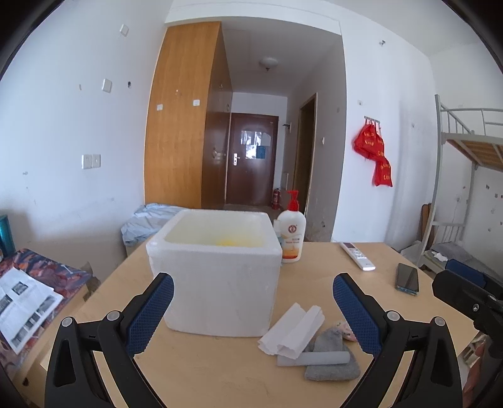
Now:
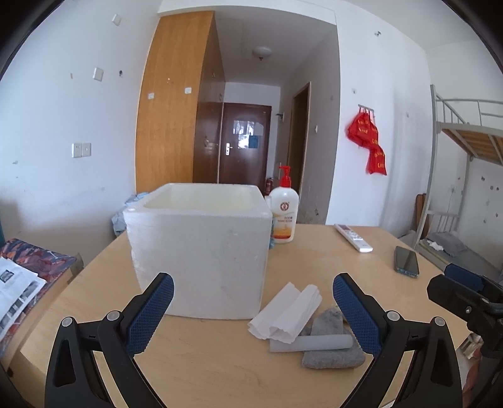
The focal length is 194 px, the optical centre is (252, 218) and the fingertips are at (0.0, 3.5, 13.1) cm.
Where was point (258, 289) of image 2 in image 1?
[268, 313]
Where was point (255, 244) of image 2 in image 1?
[266, 276]
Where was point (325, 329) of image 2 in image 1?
[326, 346]
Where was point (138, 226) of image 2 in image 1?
[160, 259]
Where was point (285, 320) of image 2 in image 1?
[291, 339]
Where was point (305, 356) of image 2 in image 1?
[307, 370]
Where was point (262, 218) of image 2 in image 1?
[273, 255]
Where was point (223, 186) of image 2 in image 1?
[234, 214]
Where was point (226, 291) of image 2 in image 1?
[239, 314]
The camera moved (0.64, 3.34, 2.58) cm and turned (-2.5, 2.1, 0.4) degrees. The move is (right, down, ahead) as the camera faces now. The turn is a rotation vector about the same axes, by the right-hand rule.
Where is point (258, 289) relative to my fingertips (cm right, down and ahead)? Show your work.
In image 1: (268, 313)
Lens distortion: too large to triangulate
Depth ~ 23.5 cm
Right of the camera ~ 0.8 cm
Down from the camera ~ 9.1 cm
Offset = (right, down, depth) - fingertips = (0.8, 9.1, 23.5) - (0.0, 3.5, 13.1) = (0.8, 5.6, 10.4) cm
Between the fingers? no
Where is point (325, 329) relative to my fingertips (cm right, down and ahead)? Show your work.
In image 1: (326, 346)
Lens distortion: too large to triangulate
Depth ~ 22.0 cm
Right of the camera ~ 10.0 cm
Down from the camera ~ 15.1 cm
Offset = (right, down, depth) - fingertips = (10.0, 15.1, 22.0) - (0.0, 3.5, 13.1) = (10.0, 11.6, 8.9) cm
Between the fingers? no
